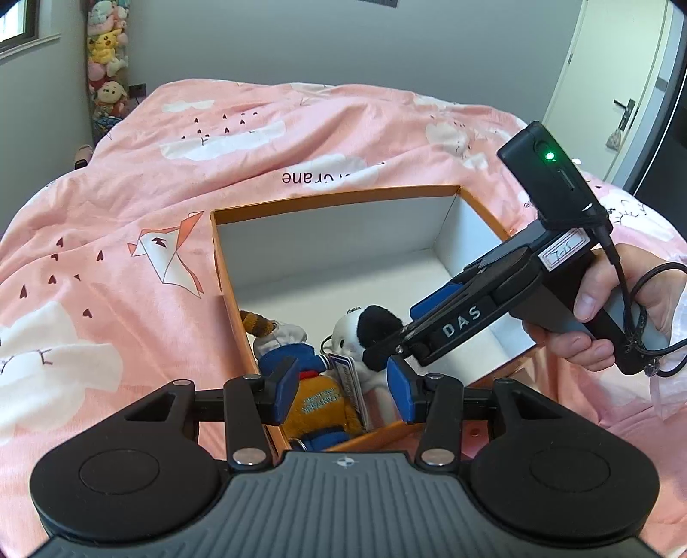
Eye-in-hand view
Depth estimate for the orange tiger plush at (318, 412), please. Reply in plain English.
21.9cm or so.

Could you check which is nearer to the camera, the surface at (396, 150) or the surface at (485, 120)? Reply in plain English.
Looks like the surface at (396, 150).

Identify the one closer to the camera: the surface at (345, 350) or the surface at (161, 404). Reply in plain English.
It's the surface at (161, 404).

the surface at (258, 211) further from lens than the pink duvet at (129, 180)
Yes or no?
No.

Using depth, how far is the orange tiger plush at (318, 412) from the orange-rimmed box at (335, 195)? Reply in plain English.
19.7cm

In three-dimensional space, how far apart are the surface at (485, 120) and the pink duvet at (129, 180)? Reply in plain English.
Close to 122.9cm.

